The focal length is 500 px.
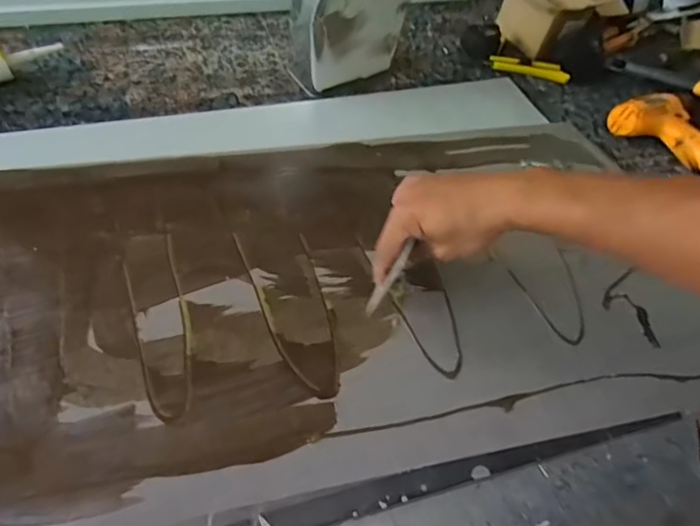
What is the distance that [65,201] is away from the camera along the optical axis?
524 mm

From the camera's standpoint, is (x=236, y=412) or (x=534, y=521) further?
(x=534, y=521)

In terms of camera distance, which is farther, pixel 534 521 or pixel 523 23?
pixel 534 521

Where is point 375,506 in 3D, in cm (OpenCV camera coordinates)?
(4.4, 47.8, 101.1)

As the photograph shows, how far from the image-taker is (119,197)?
0.544m

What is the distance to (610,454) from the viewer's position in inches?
57.71

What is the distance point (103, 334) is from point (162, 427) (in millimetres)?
105

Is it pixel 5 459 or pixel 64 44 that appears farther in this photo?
pixel 64 44

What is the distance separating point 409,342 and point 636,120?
1.820 ft

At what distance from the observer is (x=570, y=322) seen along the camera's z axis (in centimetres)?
57.4

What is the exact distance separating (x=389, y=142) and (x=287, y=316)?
1.129ft

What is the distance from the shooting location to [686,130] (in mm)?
821

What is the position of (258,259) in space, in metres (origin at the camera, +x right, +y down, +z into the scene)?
(-0.101, -0.004, 0.531)

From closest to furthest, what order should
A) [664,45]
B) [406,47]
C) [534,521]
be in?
[406,47], [664,45], [534,521]

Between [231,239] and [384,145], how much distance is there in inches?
11.66

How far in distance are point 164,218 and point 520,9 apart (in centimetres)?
79.3

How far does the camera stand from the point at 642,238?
369 mm

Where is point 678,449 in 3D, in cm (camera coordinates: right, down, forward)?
(85.0, 48.5, 143.3)

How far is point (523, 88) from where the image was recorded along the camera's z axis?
0.885 m

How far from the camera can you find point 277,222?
1.869 feet

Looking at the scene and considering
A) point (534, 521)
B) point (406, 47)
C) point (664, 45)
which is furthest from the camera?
point (534, 521)

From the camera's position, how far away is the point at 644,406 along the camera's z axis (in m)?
0.552

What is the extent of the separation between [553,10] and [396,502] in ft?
3.170
